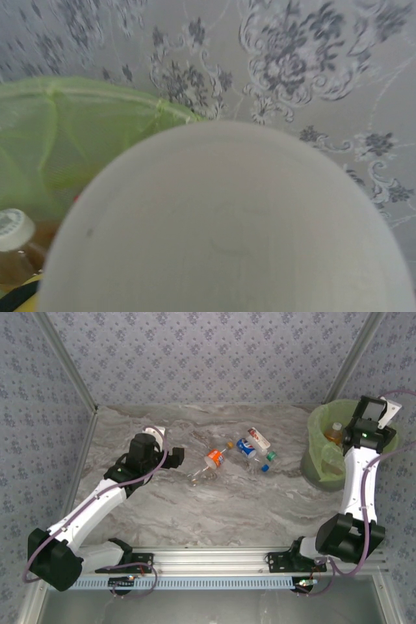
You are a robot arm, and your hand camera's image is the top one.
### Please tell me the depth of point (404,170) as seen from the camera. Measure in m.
about 0.126 m

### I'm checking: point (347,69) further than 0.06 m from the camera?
yes

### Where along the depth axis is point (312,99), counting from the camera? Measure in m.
about 0.132 m

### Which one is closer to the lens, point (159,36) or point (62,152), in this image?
point (159,36)

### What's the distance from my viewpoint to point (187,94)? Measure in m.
about 0.184 m

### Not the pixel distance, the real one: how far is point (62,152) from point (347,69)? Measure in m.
about 0.205 m

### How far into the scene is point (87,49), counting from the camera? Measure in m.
about 0.223 m

